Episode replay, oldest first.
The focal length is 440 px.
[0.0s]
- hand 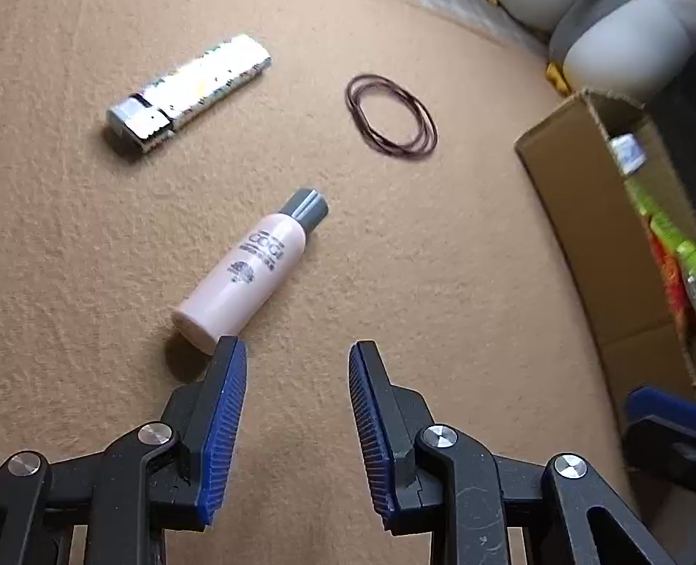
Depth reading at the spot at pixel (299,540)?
5.4 inches
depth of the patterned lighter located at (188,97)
6.2 inches
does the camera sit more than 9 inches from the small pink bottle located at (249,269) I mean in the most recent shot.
Nope
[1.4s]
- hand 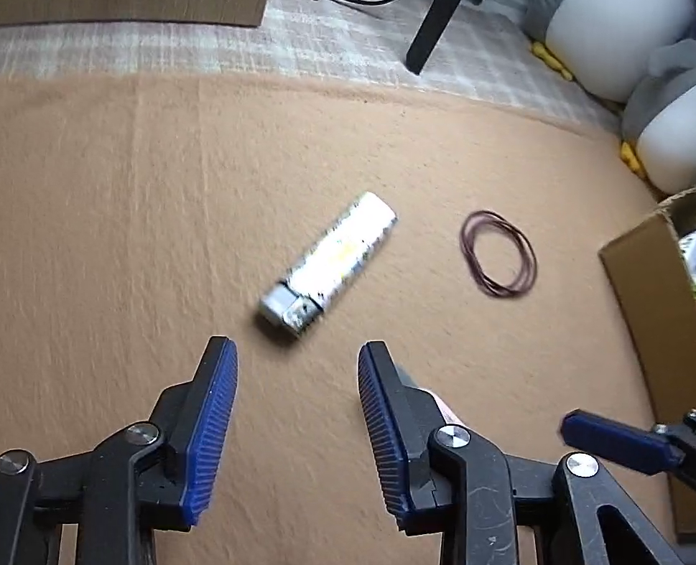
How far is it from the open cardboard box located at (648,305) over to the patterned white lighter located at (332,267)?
9.1 inches
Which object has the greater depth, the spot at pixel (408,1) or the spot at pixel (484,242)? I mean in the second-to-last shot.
The spot at pixel (408,1)
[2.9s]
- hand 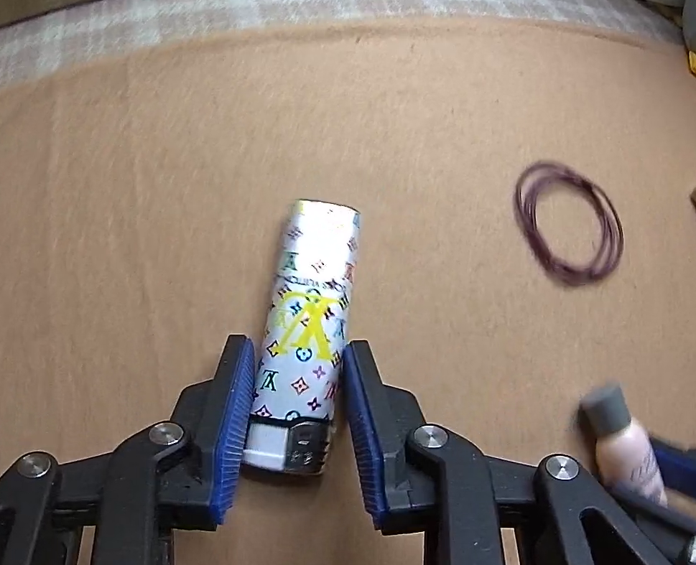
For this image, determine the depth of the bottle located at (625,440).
4.9 inches
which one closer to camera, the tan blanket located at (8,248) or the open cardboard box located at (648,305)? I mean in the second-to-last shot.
The tan blanket
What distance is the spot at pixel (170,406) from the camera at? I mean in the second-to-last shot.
3.5 inches
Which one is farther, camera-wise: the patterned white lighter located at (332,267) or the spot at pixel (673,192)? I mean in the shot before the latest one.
The spot at pixel (673,192)
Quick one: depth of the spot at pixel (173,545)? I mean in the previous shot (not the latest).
5.4 inches
